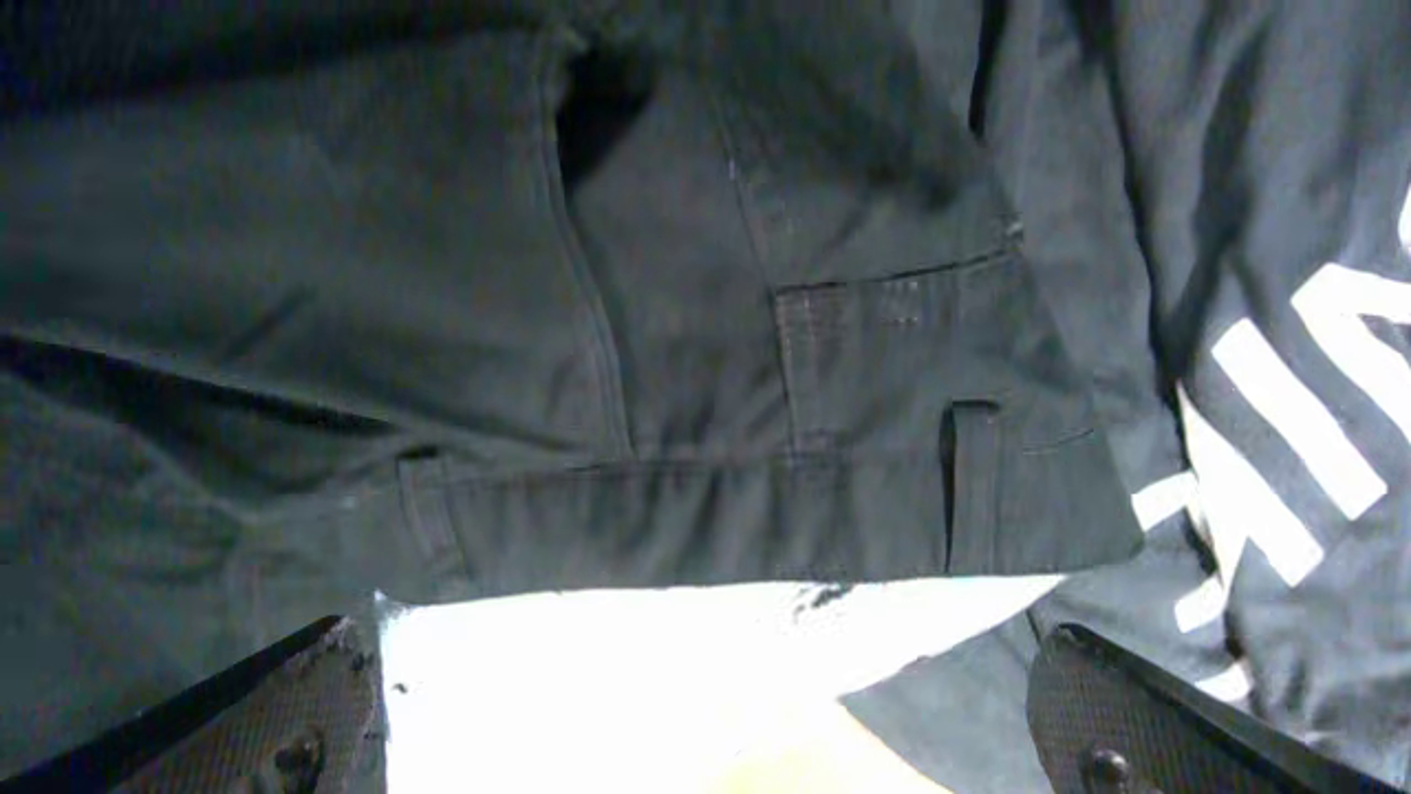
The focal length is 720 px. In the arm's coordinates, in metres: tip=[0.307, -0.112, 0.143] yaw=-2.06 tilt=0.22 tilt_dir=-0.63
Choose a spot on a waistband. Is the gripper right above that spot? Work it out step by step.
Waistband: pixel (728, 477)
Where the gripper would land: (687, 413)
Offset right in the picture ≈ 0.014 m
Offset up in the picture ≈ -0.021 m
Picture right, in the arm's axes = (cos(yaw), sin(yaw)) = (cos(-2.06), sin(-2.06)) = (-0.470, -0.883)
Picture up, in the arm's axes = (-sin(yaw), cos(yaw)) = (0.883, -0.470)
Move = offset right * picture right + offset up * picture up = 0.014 * (-0.470, -0.883) + (-0.021) * (0.883, -0.470) = (-0.025, -0.002) m
Goal = tip + move = (0.307, -0.112) + (-0.025, -0.002) = (0.282, -0.114) m
Length of the move = sqrt((-0.025)^2 + (-0.002)^2) = 0.025 m
Lined up (within 0.02 m)? 0.025 >= 0.02, so no
